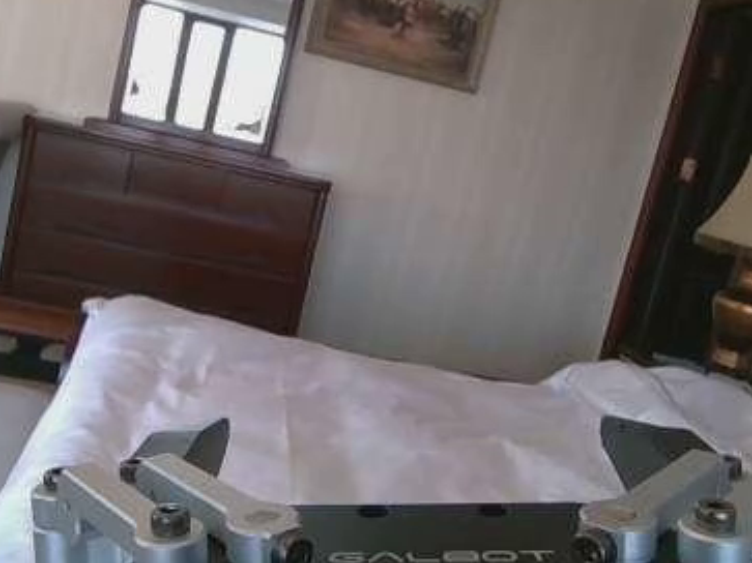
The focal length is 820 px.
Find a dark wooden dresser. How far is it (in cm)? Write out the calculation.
Position in the image: (123, 210)
Edge pixels: (12, 202), (313, 252)
Span in pixels = sqrt((313 - 12)**2 + (252 - 202)**2) = 305 px
Actual span ~ 114.2 cm
Distance from the camera = focal length * actual span / span in pixels = 820 * 114.2 / 305 = 307.0 cm
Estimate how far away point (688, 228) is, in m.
3.87
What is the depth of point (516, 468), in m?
1.31
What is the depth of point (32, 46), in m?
3.40
